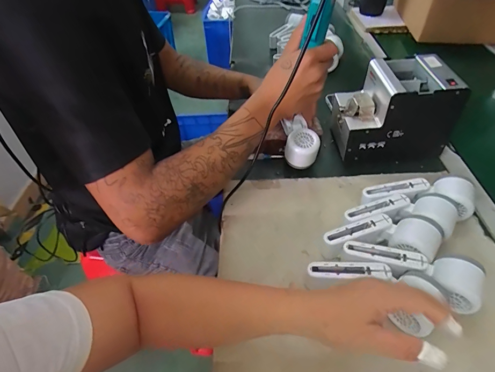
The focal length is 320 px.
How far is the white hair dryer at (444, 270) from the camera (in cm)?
41.9
